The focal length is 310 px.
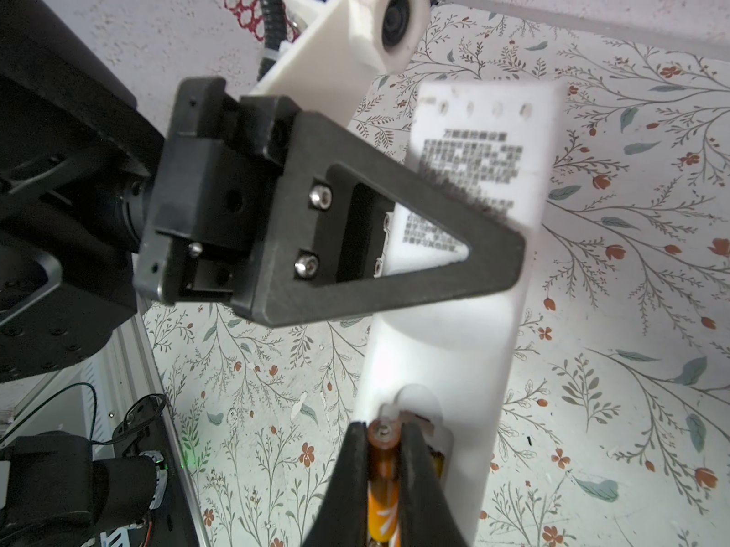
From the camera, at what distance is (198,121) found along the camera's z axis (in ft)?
0.290

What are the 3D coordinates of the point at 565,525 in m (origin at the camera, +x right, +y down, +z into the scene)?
(0.149, 0.175, 0.221)

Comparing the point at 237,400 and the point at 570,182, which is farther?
the point at 237,400

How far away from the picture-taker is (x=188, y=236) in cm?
8.6

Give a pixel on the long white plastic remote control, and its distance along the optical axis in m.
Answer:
[452, 340], 0.095 m

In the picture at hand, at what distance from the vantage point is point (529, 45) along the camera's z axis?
1.297ft

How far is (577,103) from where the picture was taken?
1.105 ft

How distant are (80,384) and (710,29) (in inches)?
37.42

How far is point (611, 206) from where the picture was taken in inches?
11.13

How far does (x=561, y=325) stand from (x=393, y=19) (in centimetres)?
26.2

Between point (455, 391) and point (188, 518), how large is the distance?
0.399 m

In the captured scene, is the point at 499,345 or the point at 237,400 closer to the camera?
the point at 499,345

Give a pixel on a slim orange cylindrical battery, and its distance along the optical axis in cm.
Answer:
(382, 477), 8.5 cm

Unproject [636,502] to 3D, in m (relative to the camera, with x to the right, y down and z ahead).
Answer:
(0.194, 0.153, 0.209)

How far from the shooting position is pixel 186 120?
90mm

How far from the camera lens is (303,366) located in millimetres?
363

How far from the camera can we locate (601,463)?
22.3cm

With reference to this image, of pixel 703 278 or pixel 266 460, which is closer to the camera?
pixel 703 278
